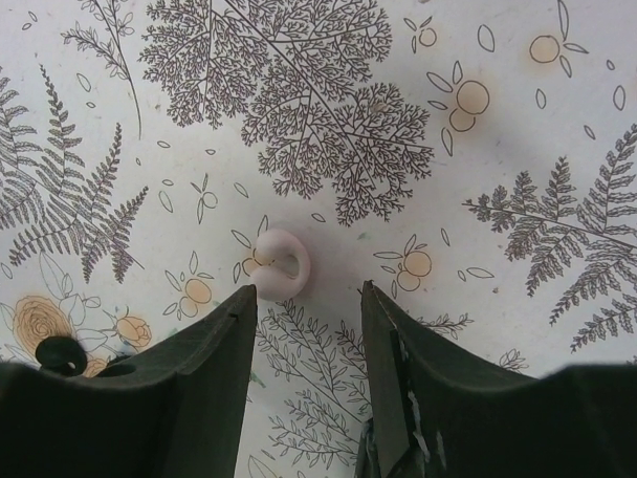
Input: Report the depth value at the surface at (50, 277). Use a full sentence.
Output: The distance from the camera to the surface at (50, 277) is 200 mm.
Input: Find the depth of the surface at (308, 356). Use a full sentence.
Output: The surface at (308, 356) has a depth from the camera of 174 mm.
Input: From the viewpoint of this shot, is the surface at (611, 280) under 300 mm away? Write 1 for yes and 0 for no.
Output: 1
